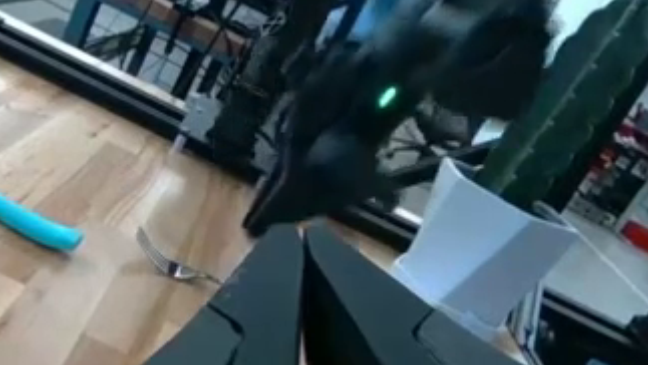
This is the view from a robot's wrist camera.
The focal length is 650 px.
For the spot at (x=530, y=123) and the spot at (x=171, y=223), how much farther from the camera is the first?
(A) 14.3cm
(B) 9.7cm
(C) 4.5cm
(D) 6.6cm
B
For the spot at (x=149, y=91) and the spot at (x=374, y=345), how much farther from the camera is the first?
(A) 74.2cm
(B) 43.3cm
A
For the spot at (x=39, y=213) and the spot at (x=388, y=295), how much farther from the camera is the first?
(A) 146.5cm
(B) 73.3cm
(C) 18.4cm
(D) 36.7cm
D
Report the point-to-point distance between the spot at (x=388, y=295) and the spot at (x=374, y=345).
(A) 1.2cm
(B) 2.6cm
A
